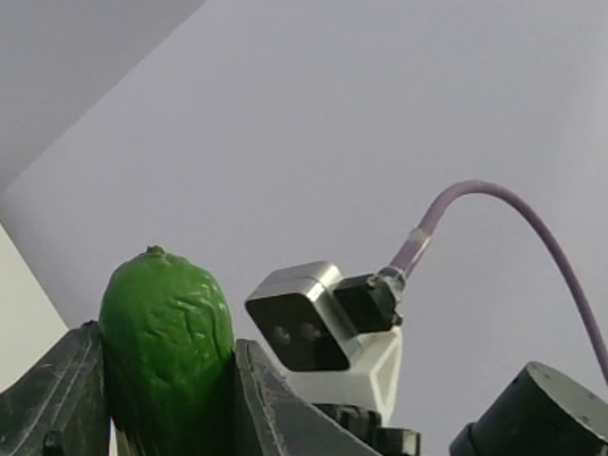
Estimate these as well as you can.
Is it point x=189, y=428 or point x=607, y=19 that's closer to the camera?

point x=189, y=428

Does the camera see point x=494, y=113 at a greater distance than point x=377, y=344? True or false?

true

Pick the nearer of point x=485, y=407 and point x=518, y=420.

point x=518, y=420

